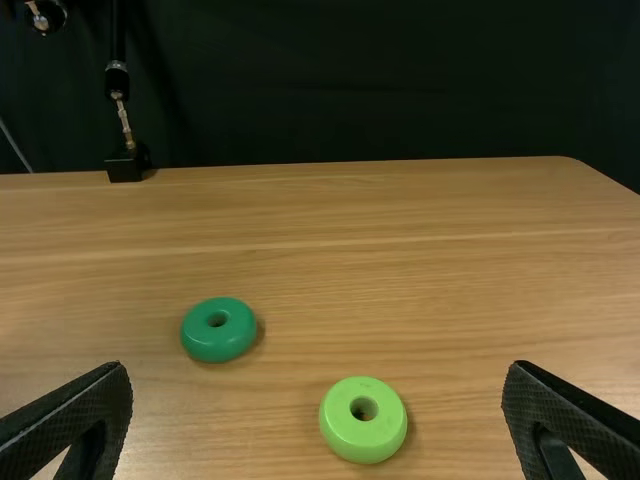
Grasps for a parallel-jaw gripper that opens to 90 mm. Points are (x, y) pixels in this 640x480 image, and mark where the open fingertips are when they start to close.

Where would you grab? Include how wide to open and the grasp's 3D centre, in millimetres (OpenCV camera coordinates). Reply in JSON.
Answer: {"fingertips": [[303, 417], [422, 437]], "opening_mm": 74, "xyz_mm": [30, 115, 240]}

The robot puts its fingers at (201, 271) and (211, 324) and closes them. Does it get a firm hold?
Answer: No

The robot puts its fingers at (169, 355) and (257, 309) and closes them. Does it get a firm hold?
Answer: Yes

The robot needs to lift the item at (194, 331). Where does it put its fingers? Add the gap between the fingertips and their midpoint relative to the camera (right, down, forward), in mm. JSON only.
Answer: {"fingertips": [[169, 348], [269, 323]], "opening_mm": 79, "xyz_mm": [-73, 74, 306]}

